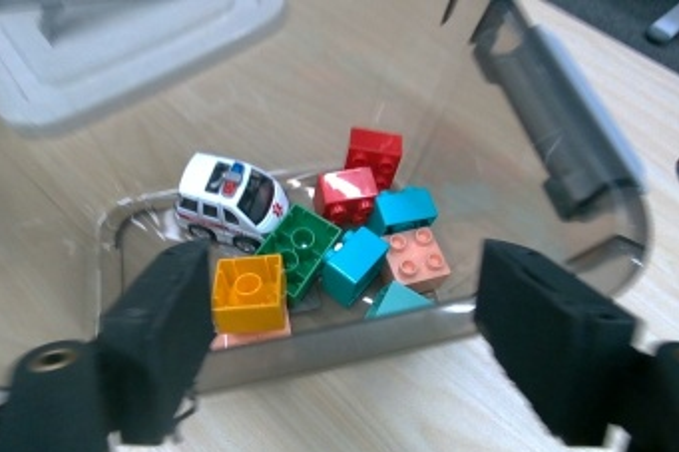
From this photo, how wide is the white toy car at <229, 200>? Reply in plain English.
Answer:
The white toy car at <229, 200> has a width of 5.9 centimeters.
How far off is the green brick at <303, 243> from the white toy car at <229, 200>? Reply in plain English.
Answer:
The straight-line distance between the white toy car at <229, 200> and the green brick at <303, 243> is 4.7 centimeters.
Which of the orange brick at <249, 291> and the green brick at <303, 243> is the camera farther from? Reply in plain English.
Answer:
Of the orange brick at <249, 291> and the green brick at <303, 243>, the camera is farther from the green brick.
